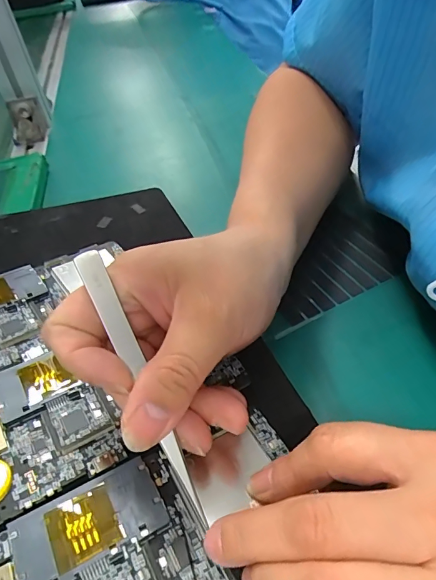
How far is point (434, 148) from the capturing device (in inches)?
9.39

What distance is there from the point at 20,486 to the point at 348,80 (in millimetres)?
312

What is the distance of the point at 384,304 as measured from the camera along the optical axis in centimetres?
26.6

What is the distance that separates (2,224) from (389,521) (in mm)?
315

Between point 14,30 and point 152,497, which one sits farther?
point 14,30

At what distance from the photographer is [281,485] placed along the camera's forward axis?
164 millimetres

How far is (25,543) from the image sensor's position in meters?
0.157

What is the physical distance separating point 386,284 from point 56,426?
0.220m

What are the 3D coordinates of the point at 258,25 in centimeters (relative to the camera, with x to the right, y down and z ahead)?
(10.3, -66.8, 103.0)

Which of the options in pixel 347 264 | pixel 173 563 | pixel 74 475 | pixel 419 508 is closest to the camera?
pixel 419 508

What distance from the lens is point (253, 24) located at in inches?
40.42

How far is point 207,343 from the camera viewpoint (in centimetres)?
16.3

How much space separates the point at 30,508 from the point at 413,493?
146 millimetres

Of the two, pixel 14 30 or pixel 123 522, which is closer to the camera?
pixel 123 522

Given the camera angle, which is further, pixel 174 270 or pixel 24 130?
pixel 24 130

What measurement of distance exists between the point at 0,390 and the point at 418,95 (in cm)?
28.0

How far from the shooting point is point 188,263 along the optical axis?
178mm

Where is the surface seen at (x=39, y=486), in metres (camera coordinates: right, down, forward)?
(-0.076, 0.084, 0.174)

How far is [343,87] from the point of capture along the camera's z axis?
297 mm

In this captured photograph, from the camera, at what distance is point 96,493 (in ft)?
0.565

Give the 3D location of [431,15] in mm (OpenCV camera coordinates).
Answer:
(110, -142, 211)

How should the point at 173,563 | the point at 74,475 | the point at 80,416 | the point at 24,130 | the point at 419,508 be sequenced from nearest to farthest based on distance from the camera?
the point at 419,508
the point at 173,563
the point at 74,475
the point at 80,416
the point at 24,130
